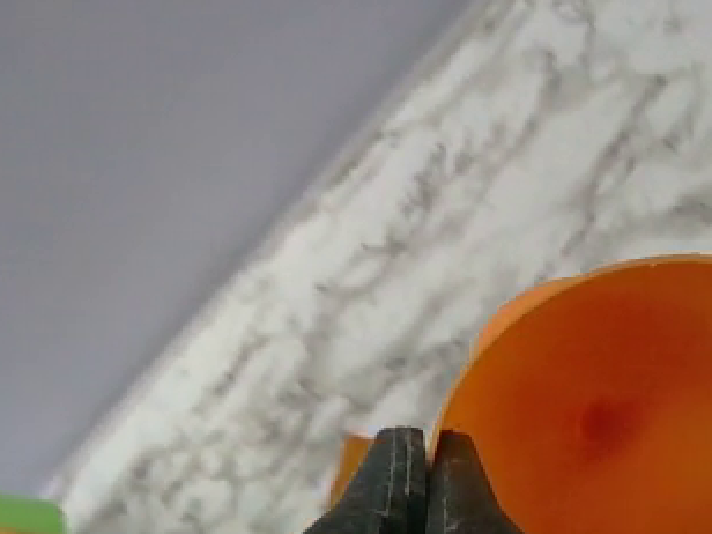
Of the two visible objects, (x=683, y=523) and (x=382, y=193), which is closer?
(x=683, y=523)

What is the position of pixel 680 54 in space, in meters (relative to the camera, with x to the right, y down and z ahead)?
(0.201, -0.132, 0.552)

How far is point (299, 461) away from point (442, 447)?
0.541 metres

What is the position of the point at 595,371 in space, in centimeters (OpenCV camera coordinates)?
(5.1, 2.2, 18.7)

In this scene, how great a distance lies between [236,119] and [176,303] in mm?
188

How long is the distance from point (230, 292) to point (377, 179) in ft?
0.585

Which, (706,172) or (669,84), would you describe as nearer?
(706,172)

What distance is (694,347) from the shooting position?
180 mm

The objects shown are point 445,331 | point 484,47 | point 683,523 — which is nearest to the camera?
point 683,523

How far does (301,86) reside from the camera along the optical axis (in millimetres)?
735

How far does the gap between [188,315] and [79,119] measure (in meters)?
0.217

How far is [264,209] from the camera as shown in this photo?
79.6 cm

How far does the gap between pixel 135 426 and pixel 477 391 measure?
27.85 inches

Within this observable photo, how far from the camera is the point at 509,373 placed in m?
0.180

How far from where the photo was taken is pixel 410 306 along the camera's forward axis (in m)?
0.639

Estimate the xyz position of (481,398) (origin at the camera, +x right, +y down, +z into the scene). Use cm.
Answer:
(2.5, 2.6, 17.7)

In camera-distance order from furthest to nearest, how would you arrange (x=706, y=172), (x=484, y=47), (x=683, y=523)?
(x=484, y=47) → (x=706, y=172) → (x=683, y=523)

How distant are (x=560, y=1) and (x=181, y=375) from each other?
1.457ft

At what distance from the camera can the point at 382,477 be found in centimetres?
11.9

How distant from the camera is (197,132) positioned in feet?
2.395

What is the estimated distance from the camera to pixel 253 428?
0.712 m

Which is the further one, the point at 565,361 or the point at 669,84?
the point at 669,84

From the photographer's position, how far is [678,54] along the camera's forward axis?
0.554m
